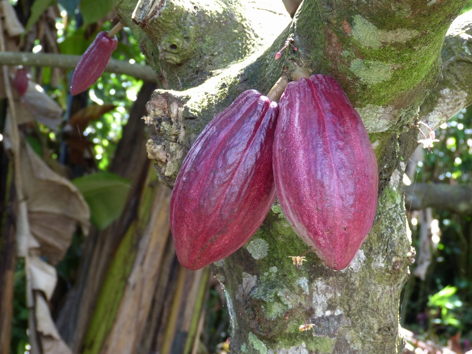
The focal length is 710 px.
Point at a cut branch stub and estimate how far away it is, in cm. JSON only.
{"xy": [167, 134], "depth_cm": 64.8}
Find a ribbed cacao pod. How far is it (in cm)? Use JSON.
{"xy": [325, 168], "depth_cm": 53.4}
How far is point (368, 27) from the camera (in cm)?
55.3
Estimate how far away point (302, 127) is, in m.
0.550
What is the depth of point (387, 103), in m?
0.601
